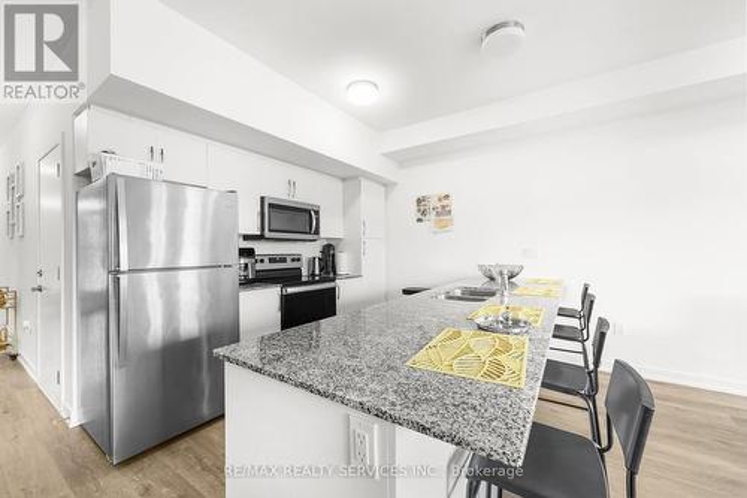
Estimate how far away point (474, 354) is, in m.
0.99
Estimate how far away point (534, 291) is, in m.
2.29
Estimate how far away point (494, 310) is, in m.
1.59
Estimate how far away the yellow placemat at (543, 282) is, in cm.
277.9
